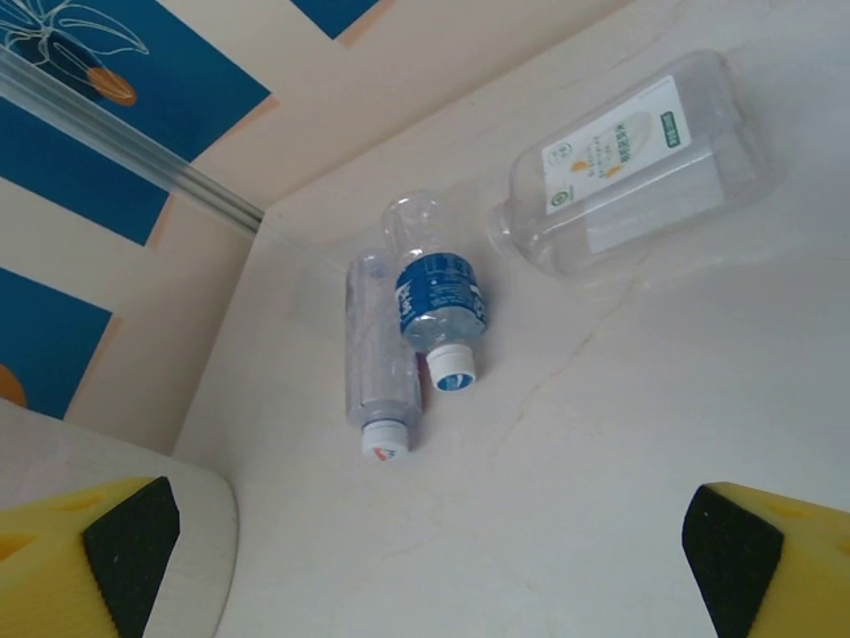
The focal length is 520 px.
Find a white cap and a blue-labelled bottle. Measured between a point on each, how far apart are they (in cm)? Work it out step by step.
White cap: at (449, 362), depth: about 34.7 cm
Blue-labelled bottle: at (438, 295), depth: about 35.6 cm
Gap across the image: about 4.5 cm
Depth gap = 35.6 - 34.7 = 0.9 cm
Distance = sqrt(gap across the image^2 + depth gap^2) = sqrt(4.5^2 + 0.9^2) = 4.6 cm
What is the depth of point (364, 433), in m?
0.367
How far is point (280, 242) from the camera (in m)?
0.738
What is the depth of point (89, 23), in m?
0.580
